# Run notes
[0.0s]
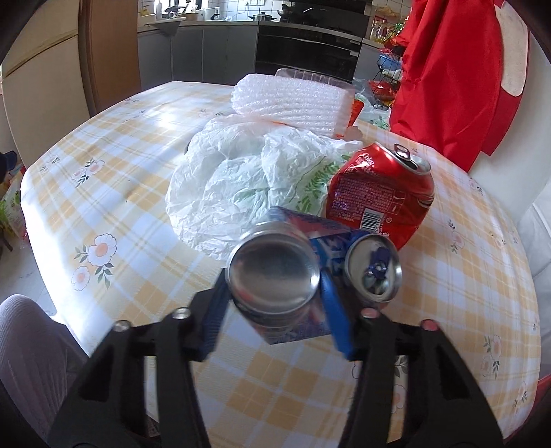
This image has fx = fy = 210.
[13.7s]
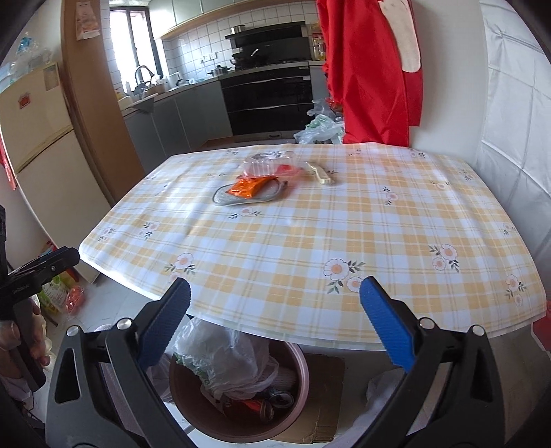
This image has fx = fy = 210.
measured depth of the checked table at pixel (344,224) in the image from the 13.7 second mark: 37.1 cm.
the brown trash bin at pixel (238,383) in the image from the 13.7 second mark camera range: 30.5 cm.
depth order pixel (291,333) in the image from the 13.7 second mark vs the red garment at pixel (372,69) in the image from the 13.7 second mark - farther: The red garment at pixel (372,69) in the image from the 13.7 second mark.
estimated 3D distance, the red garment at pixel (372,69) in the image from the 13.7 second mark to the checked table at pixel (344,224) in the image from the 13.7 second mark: 45.9 cm.
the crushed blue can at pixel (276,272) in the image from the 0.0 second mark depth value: 10.9 cm.
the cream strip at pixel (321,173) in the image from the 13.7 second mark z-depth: 48.8 cm.
